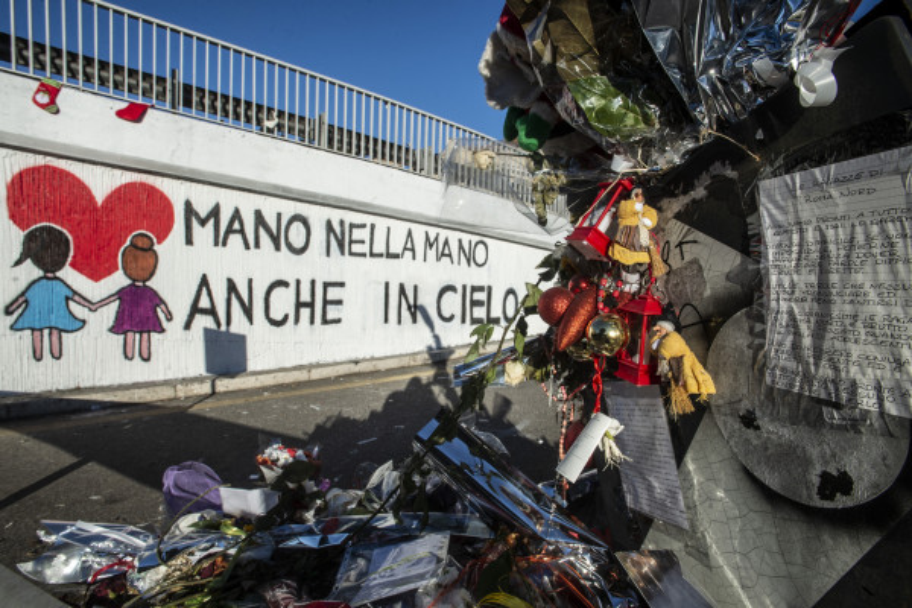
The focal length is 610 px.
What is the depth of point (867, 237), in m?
0.66
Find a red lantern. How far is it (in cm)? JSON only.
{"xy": [639, 341], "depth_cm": 92.2}
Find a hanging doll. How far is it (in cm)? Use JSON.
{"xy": [634, 245], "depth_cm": 90.3}
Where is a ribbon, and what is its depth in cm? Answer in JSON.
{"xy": [818, 79], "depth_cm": 67.7}
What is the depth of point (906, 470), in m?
0.64
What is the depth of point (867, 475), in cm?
67.6
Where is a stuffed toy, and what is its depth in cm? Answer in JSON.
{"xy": [680, 368], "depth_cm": 82.5}
